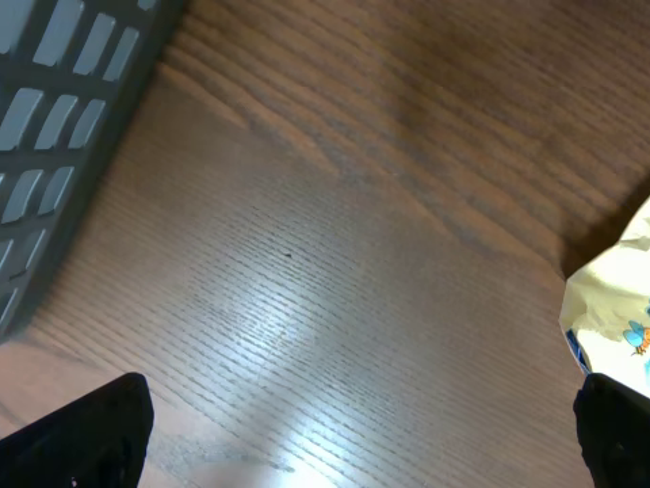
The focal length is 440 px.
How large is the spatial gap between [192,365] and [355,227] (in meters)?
0.136

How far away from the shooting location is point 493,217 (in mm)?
244

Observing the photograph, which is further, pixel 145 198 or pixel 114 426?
pixel 145 198

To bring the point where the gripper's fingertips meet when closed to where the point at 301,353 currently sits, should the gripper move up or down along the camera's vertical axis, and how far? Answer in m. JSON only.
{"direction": "down", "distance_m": 0.033}

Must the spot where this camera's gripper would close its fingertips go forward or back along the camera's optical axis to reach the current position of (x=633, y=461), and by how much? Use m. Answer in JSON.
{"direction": "back", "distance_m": 0.021}

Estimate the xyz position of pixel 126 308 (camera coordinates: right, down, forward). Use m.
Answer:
(-0.124, 0.040, 0.285)

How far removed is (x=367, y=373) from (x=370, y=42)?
192mm

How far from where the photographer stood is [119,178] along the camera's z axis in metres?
0.271

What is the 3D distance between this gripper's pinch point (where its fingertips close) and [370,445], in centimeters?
20.6

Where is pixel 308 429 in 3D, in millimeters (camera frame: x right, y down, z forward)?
(-10, 118, 281)

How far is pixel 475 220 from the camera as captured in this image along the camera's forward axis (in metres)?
0.245

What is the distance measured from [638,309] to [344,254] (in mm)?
155

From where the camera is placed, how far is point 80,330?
0.957 ft

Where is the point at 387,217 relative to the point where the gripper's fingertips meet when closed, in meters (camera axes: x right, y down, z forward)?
(0.030, -0.049, 0.157)

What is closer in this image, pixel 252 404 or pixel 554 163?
pixel 554 163

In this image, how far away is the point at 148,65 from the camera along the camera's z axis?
0.246 meters

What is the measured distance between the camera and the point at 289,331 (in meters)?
0.272

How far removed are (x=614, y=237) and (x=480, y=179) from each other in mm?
83

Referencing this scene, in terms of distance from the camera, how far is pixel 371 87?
24.2 centimetres

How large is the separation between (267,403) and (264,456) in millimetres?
38

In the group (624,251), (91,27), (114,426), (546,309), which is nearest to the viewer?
(114,426)

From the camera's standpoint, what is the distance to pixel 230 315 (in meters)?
0.276

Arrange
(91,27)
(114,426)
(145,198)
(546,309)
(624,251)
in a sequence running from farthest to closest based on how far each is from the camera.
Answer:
(145,198) > (546,309) > (624,251) > (91,27) > (114,426)

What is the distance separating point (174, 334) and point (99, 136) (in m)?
0.124

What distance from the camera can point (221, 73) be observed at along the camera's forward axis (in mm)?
253

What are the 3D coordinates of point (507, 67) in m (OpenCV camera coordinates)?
(0.099, -0.096, 0.230)

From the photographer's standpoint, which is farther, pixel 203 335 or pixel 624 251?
pixel 203 335
